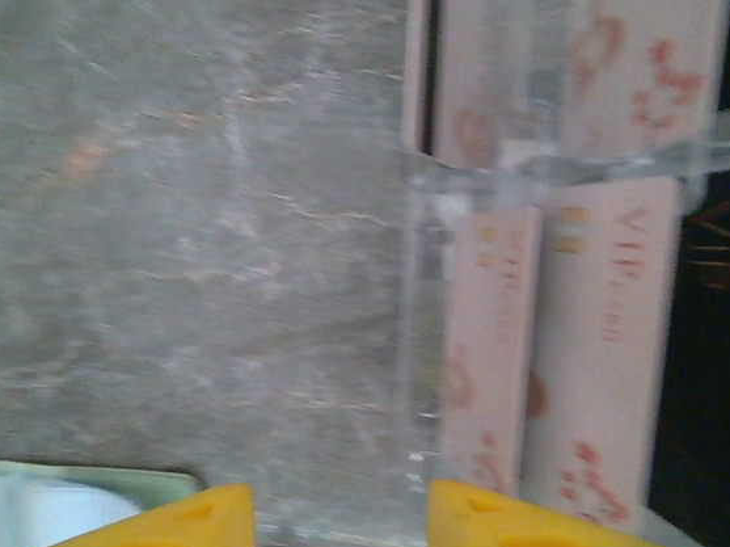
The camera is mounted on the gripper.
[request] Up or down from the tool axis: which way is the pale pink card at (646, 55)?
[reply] up
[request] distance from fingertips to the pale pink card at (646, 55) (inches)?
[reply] 4.6
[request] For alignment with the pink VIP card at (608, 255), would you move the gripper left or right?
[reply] right
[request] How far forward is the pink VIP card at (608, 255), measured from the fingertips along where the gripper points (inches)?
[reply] 1.7
